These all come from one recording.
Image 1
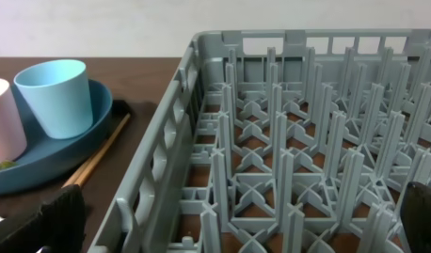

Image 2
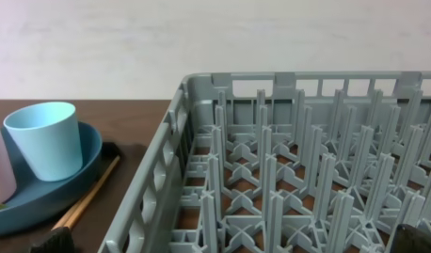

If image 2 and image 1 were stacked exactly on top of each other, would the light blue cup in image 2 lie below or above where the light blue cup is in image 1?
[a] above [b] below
[b]

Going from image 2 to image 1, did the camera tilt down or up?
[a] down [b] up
[a]

